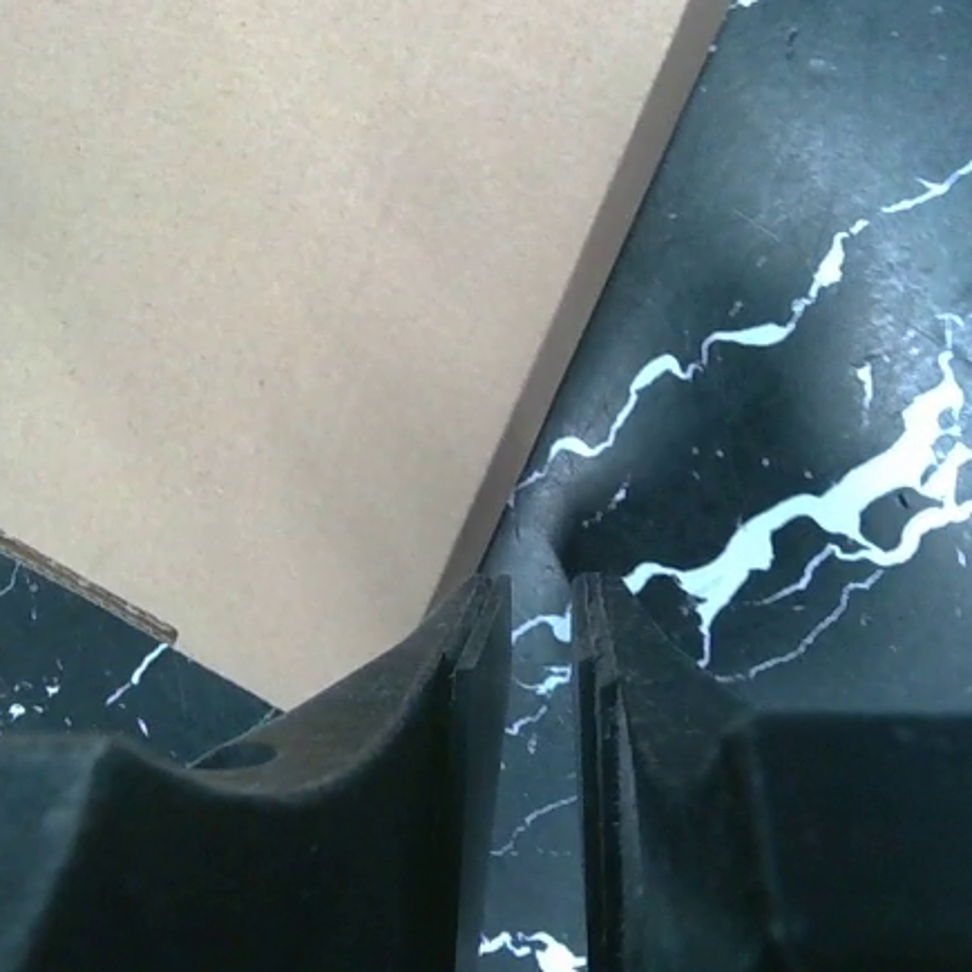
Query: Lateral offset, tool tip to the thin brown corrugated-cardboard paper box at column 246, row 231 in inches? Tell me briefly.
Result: Estimate: 1.8 in left.
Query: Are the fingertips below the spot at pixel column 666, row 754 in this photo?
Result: No.
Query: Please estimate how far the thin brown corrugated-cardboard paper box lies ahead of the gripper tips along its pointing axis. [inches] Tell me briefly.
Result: About 1.6 in along the axis.
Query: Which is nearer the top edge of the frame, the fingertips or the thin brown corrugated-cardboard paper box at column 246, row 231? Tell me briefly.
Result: The thin brown corrugated-cardboard paper box at column 246, row 231 is closer to the top edge than the fingertips.
